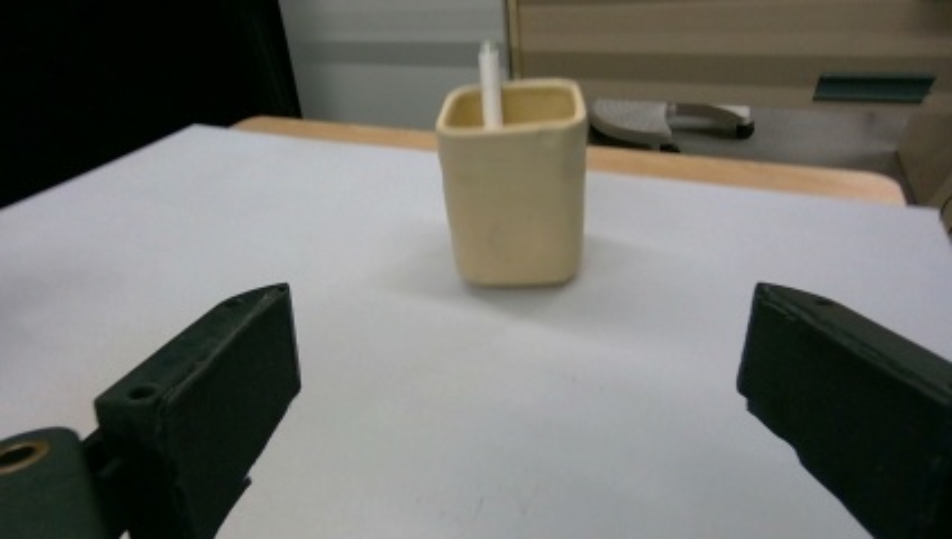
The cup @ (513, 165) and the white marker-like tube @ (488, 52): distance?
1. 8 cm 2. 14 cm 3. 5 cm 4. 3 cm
1.

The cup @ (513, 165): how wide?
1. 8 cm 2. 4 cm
1.

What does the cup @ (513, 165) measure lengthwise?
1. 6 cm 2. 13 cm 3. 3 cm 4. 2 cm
2.

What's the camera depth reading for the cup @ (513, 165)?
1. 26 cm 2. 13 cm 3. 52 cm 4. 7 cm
1.

